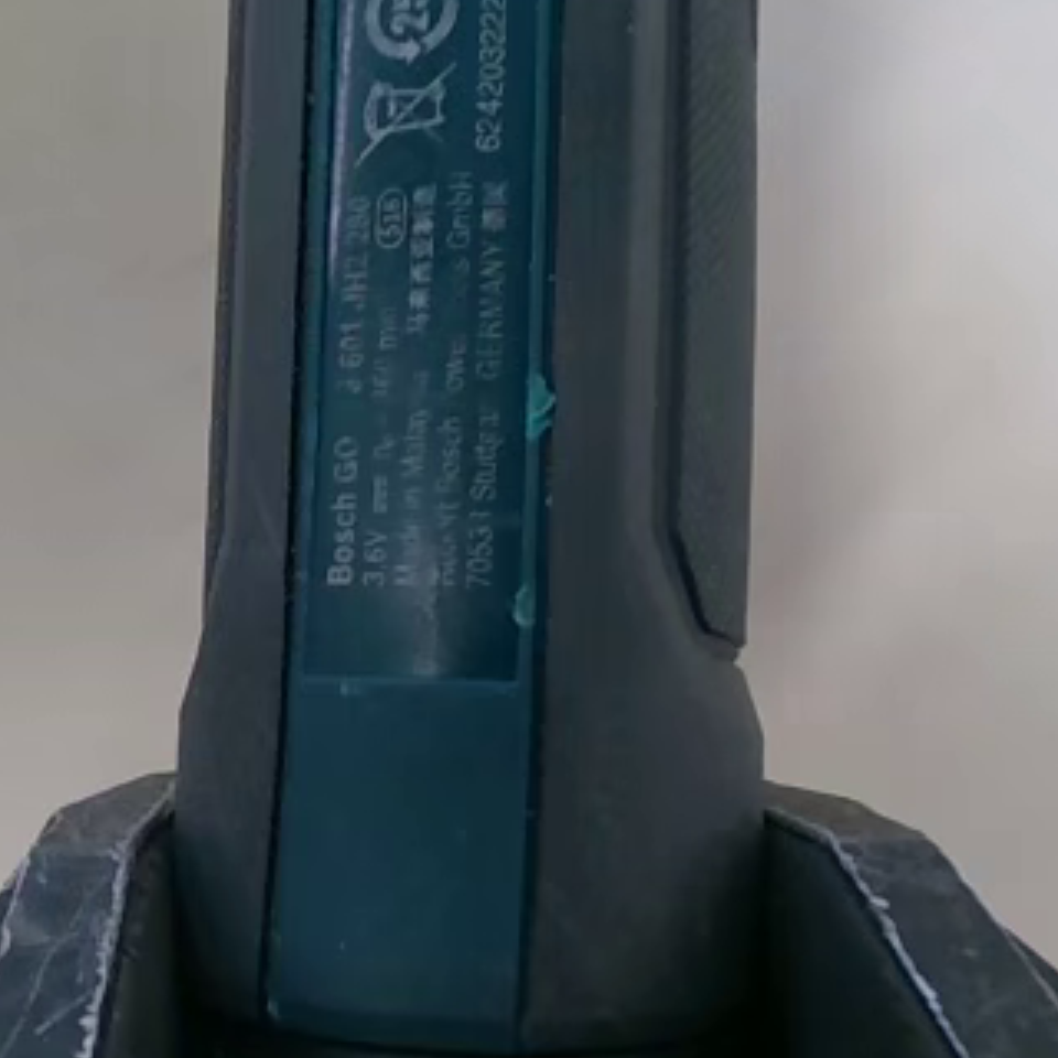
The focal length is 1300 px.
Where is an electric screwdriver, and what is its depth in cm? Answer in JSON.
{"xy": [474, 752], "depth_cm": 7.1}
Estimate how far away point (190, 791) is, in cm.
8.0
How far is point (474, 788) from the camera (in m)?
0.07
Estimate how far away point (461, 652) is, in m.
0.07
